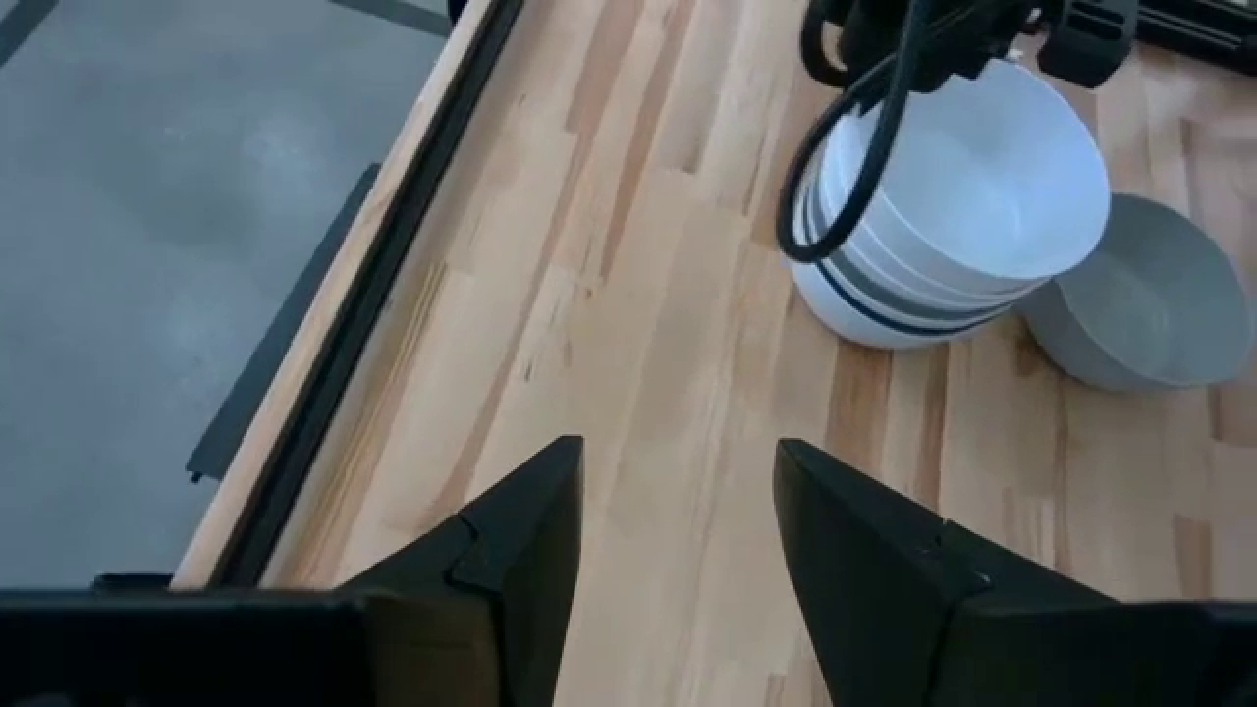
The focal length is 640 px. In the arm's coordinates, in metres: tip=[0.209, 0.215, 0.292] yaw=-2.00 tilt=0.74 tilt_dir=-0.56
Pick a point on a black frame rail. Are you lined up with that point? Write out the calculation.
Black frame rail: at (285, 470)
Going straight down, the gripper lands at: (590, 576)
Error right in the picture: about -0.186 m
Error up in the picture: about 0.059 m
Picture right, in the arm's axes = (cos(yaw), sin(yaw)) = (cos(-2.00), sin(-2.00)) = (-0.416, -0.909)
Picture up, in the arm's axes = (-sin(yaw), cos(yaw)) = (0.909, -0.416)
Move = error right * picture right + error up * picture up = -0.186 * (-0.416, -0.909) + 0.059 * (0.909, -0.416) = (0.131, 0.145) m
Goal = tip + move = (0.209, 0.215) + (0.131, 0.145) = (0.340, 0.360) m
Distance to move = sqrt(0.131^2 + 0.145^2) = 0.195 m
Lined up (within 0.02 m)? 0.195 >= 0.02, so no
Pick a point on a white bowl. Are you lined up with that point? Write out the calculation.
White bowl: at (988, 209)
Going straight down, the gripper lands at: (590, 576)
Error right in the picture: about 0.235 m
Error up in the picture: about 0.210 m
Picture right, in the arm's axes = (cos(yaw), sin(yaw)) = (cos(-2.00), sin(-2.00)) = (-0.416, -0.909)
Picture up, in the arm's axes = (-sin(yaw), cos(yaw)) = (0.909, -0.416)
Move = error right * picture right + error up * picture up = 0.235 * (-0.416, -0.909) + 0.210 * (0.909, -0.416) = (0.093, -0.301) m
Goal = tip + move = (0.209, 0.215) + (0.093, -0.301) = (0.302, -0.086) m
Distance to move = sqrt(0.093^2 + (-0.301)^2) = 0.315 m
Lined up (within 0.02 m)? 0.315 >= 0.02, so no
